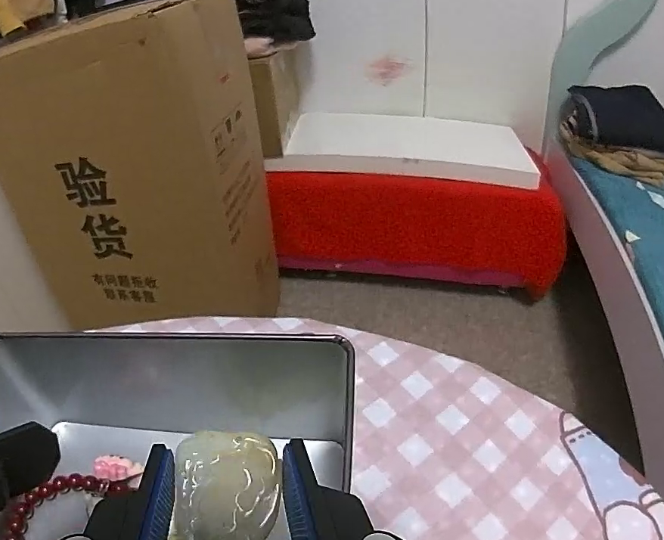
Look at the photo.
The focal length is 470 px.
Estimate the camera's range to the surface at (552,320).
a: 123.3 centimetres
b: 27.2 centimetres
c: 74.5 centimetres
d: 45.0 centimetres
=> a
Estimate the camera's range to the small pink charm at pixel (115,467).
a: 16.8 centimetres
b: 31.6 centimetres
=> a
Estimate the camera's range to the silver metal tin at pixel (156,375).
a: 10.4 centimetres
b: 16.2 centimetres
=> b
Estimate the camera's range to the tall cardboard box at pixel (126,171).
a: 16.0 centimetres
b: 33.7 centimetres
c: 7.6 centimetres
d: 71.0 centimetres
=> d
